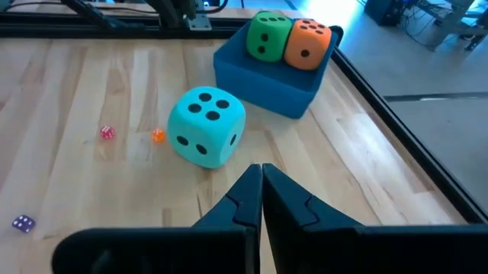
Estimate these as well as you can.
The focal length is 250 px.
### If the orange die at (309, 40) were mistakenly moved to exactly where the small red die at (107, 132) is, would it shift to the left or right?
A: left
B: right
A

### Which way, rightward or leftward in the camera's view, must the small red die at (107, 132) be slid to knock into the orange die at (309, 40)?
A: rightward
B: leftward
A

### Which of the orange die at (309, 40) or the teal die at (207, 115) has the larger y coordinate if y increases upward in the image?
A: the orange die
B: the teal die
A

### If a banner gradually covered the image from the top down, which of the orange die at (309, 40) or the teal die at (207, 115) would be hidden first?
A: the orange die
B: the teal die
A

